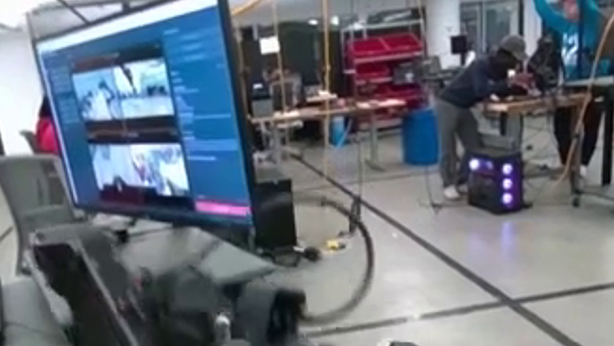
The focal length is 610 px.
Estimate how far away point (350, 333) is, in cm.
314.7
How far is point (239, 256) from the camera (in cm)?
137.8
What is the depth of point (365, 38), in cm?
576.0
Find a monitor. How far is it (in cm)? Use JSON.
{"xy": [138, 70], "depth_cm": 117.2}
